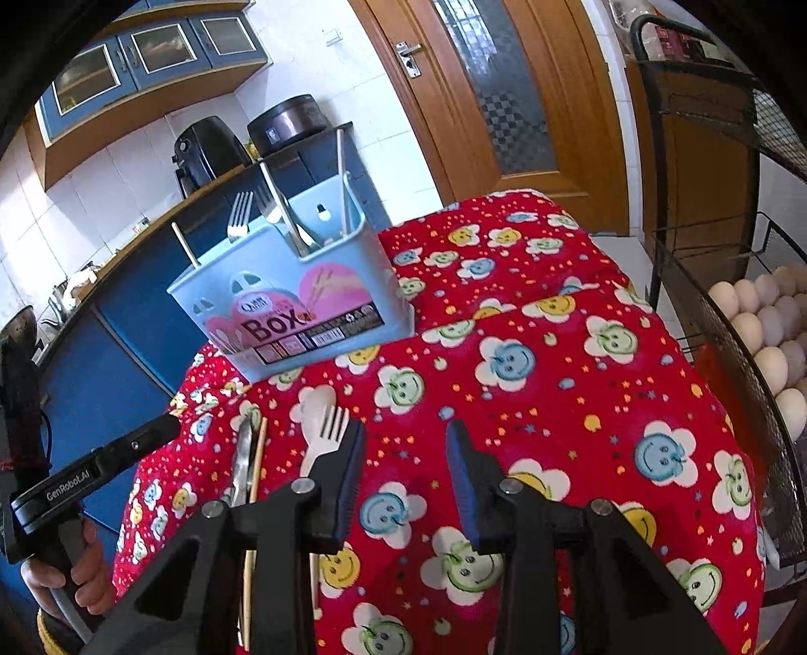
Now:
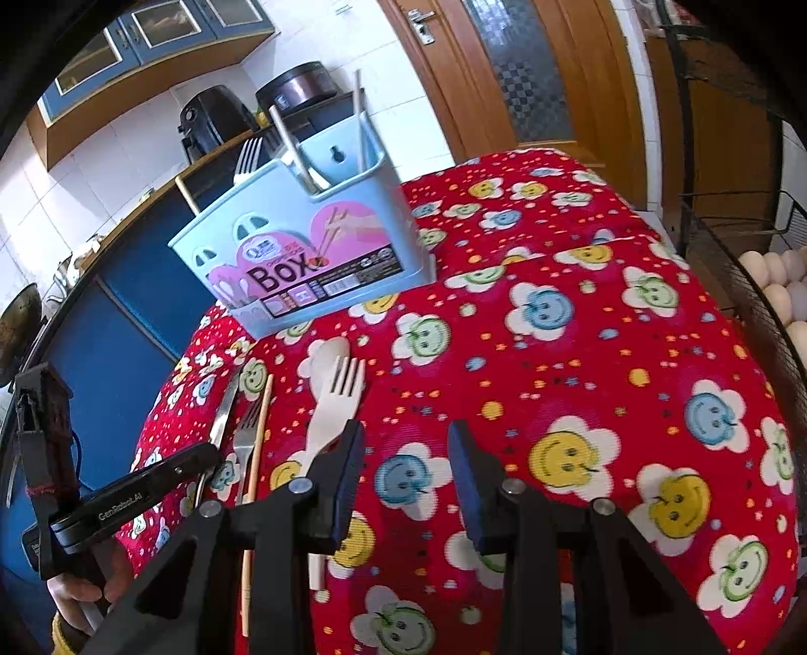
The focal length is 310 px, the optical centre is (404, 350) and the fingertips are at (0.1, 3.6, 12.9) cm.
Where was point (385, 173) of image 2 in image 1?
[366, 237]
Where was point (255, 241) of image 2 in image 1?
[249, 298]
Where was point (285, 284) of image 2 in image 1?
[276, 335]
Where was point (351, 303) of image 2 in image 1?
[337, 353]
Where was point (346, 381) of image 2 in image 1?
[333, 427]
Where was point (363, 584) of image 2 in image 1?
[351, 602]
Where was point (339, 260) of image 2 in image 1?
[325, 315]
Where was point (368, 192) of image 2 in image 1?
[351, 255]
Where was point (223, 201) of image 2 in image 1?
[219, 259]
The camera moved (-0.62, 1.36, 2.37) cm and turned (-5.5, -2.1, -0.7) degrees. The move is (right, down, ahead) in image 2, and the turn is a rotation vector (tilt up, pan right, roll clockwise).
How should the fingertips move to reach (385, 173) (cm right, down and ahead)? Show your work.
In image 1: (366, 237)
Lens distortion: too large to triangulate
Depth ≈ 17.8 cm
Right of the camera ≈ -1.2 cm
Down from the camera ≈ -11.5 cm
From the fingertips = (right, down, depth) - fingertips = (-1.2, -11.5, 17.8) - (0.1, 3.6, 12.9) = (-1.3, -15.1, 4.9) cm
If I closed now, would that point be between the fingertips? no
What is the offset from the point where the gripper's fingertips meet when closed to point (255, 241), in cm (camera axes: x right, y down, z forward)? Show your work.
In image 1: (249, 298)
Lens distortion: too large to triangulate
Depth ≈ 19.2 cm
Right of the camera ≈ -10.5 cm
Down from the camera ≈ -7.7 cm
From the fingertips = (right, down, depth) - fingertips = (-10.5, -7.7, 19.2) - (0.1, 3.6, 12.9) = (-10.6, -11.3, 6.3) cm
If I closed now, would that point be between the fingertips? no
